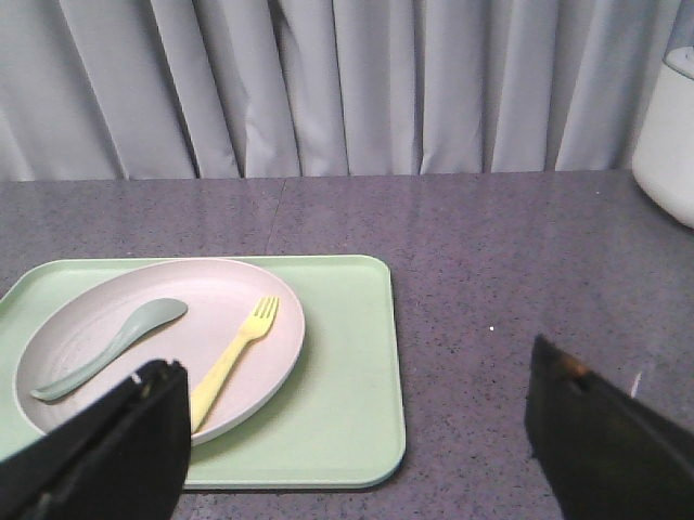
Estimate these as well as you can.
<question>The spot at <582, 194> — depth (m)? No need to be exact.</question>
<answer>0.69 m</answer>
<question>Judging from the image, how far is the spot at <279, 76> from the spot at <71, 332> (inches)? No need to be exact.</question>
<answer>16 in</answer>
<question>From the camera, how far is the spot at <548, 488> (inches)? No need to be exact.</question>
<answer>14 in</answer>
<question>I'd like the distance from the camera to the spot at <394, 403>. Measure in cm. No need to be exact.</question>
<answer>41 cm</answer>
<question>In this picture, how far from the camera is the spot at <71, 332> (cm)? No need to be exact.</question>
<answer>47 cm</answer>
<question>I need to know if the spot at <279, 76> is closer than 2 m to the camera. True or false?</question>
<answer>True</answer>
